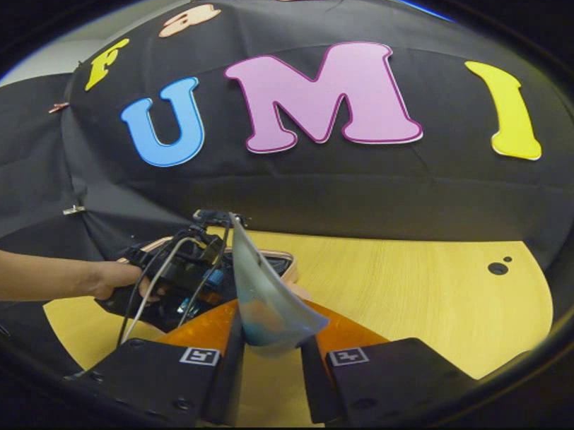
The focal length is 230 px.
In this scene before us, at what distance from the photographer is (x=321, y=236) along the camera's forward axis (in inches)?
23.85

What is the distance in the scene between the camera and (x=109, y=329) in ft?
1.043

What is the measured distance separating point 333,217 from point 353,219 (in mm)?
51

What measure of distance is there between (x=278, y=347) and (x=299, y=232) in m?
0.519

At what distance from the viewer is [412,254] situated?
46.0cm

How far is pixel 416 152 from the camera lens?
377mm

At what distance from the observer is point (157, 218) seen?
0.738 m

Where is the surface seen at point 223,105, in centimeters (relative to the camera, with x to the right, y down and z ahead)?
(-14.5, -29.7, 46.0)

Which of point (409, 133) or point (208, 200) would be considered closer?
point (409, 133)

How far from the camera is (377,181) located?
0.444m

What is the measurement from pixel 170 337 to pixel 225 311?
1.61 inches

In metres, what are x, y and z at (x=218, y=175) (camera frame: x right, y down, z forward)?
(-0.182, -0.120, 0.568)

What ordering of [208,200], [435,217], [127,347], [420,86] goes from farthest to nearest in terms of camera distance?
[208,200] → [435,217] → [420,86] → [127,347]

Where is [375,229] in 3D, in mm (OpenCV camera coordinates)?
(216, 40, 519)

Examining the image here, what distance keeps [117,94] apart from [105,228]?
627 millimetres

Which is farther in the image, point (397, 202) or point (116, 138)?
point (116, 138)

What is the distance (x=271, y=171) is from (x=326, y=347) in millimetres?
470

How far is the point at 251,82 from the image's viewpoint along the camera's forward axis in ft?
1.351

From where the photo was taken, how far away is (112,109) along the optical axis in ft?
1.720

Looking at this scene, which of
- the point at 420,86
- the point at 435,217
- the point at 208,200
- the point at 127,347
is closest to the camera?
the point at 127,347

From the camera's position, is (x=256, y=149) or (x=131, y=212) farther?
(x=131, y=212)

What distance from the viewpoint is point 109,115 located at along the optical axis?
1.764 feet

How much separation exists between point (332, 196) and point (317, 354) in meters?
0.450
